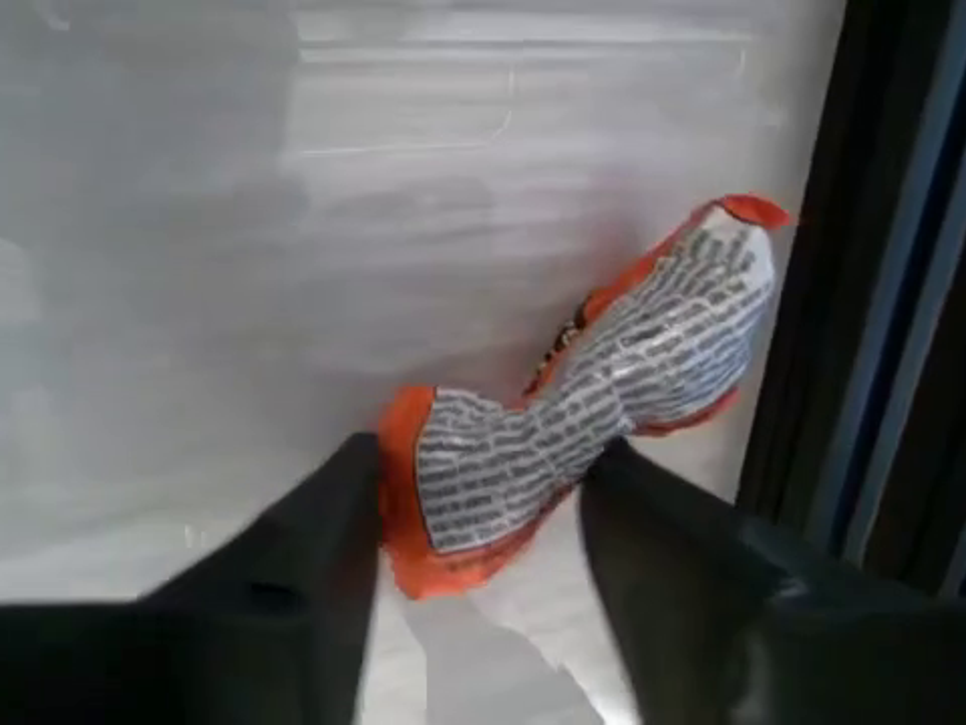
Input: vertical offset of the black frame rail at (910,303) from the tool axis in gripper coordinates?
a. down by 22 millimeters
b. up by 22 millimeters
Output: b
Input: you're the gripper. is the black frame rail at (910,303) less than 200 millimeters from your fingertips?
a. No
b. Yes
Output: b
